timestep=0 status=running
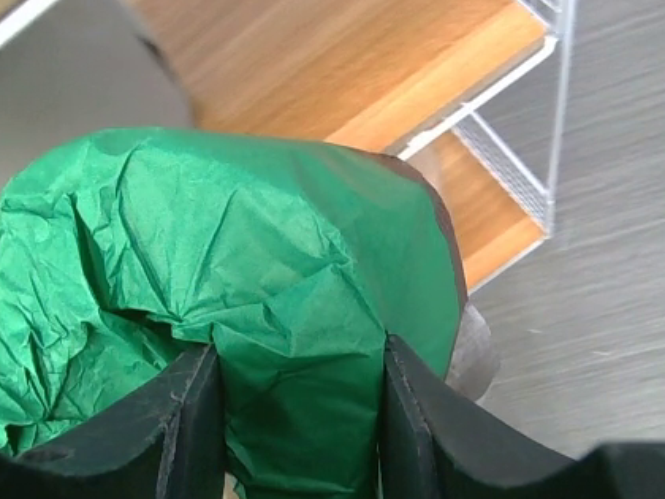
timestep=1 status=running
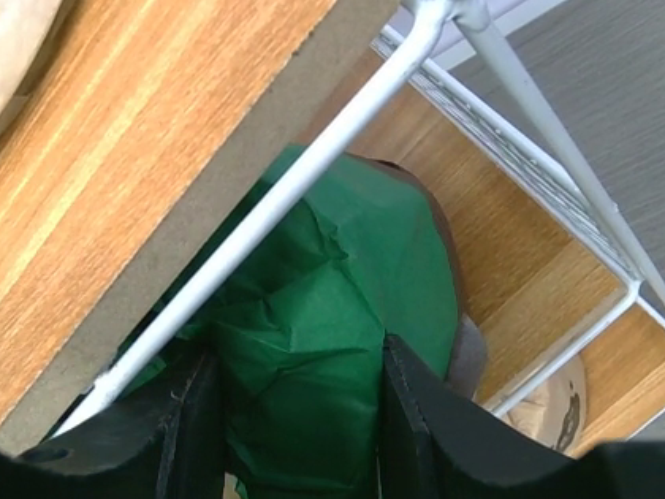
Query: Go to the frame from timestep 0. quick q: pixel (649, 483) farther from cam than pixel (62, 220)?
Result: nope
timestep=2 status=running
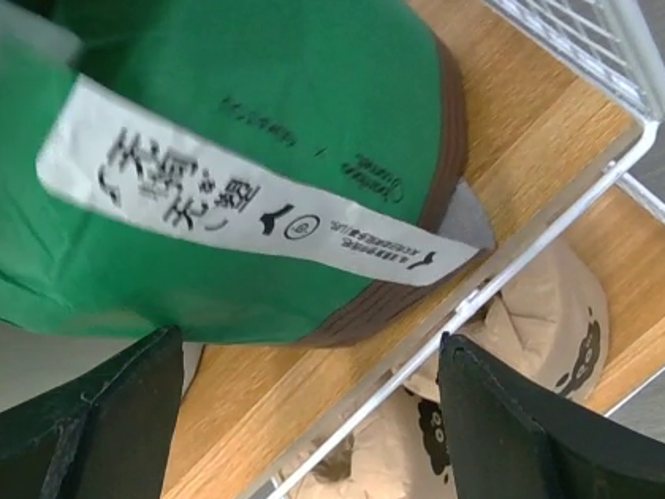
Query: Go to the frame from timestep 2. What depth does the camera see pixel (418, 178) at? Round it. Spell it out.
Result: sixteen centimetres
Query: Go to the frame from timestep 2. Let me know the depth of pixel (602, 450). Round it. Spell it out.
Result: eight centimetres
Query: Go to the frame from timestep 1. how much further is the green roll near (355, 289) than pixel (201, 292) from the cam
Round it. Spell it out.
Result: four centimetres
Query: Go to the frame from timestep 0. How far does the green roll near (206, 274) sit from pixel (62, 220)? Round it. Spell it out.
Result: four centimetres
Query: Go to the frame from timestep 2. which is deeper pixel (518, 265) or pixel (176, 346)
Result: pixel (518, 265)
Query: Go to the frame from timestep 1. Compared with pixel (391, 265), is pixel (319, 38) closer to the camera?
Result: yep
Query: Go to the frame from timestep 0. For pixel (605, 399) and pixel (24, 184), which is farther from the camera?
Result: pixel (605, 399)
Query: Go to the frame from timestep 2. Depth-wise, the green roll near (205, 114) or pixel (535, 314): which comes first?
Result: the green roll near (205, 114)
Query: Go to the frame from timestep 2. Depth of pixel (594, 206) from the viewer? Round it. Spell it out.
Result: forty-one centimetres
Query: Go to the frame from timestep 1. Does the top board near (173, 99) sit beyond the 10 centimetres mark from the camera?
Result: nope
